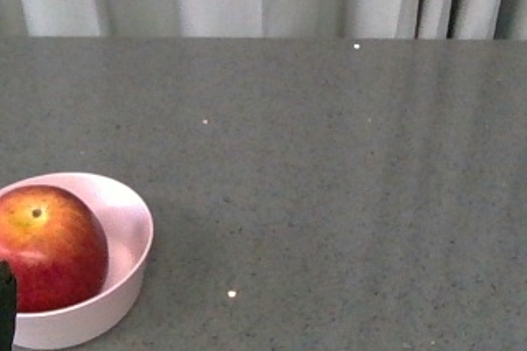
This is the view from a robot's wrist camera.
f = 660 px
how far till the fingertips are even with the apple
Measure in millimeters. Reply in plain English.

Around 206 mm forward.

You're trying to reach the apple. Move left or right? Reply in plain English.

The apple? left.

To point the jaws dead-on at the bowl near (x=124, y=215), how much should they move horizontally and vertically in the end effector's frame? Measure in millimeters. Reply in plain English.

The gripper should go 78 mm to the left and 186 mm down.

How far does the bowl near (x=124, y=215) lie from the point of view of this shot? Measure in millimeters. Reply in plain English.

The depth is 419 mm.

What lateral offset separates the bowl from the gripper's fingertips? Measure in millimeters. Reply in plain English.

78 mm to the left, more or less.

